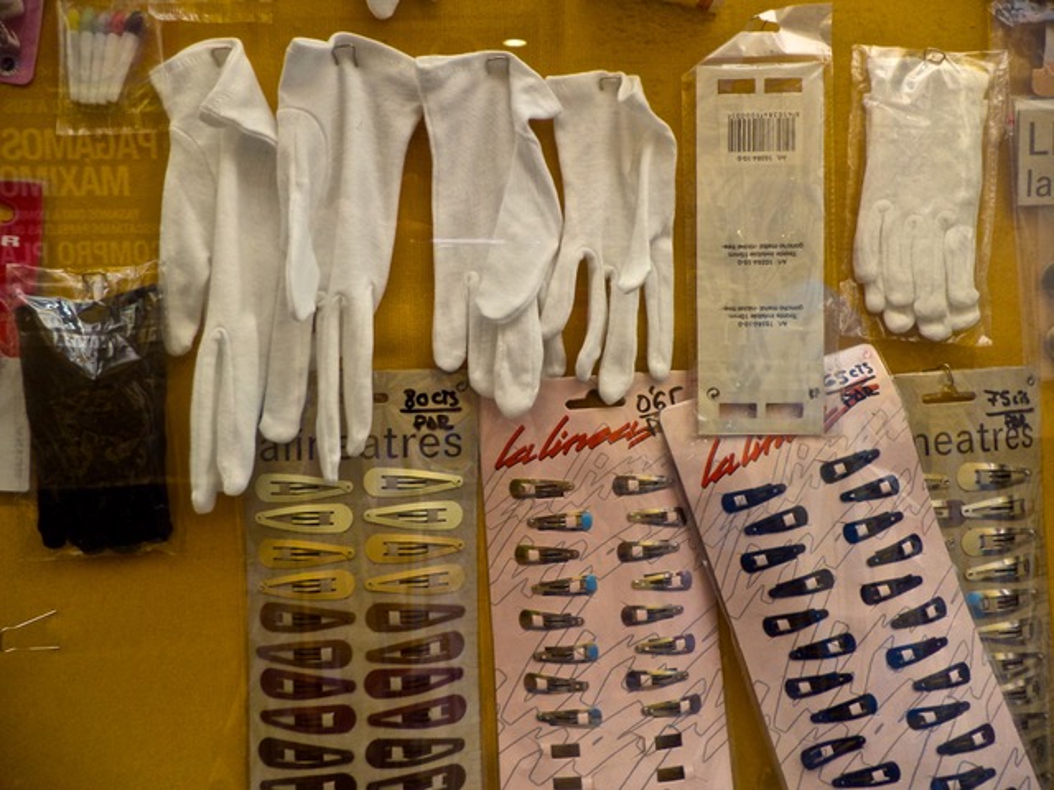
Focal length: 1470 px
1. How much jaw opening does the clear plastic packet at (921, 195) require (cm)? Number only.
7.6
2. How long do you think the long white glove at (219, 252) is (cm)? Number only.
23.6
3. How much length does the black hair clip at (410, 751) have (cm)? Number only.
5.1
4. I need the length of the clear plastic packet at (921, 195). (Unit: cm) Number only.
15.3
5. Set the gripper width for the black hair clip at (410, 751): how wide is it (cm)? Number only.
1.5
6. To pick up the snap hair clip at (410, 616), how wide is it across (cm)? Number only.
1.3
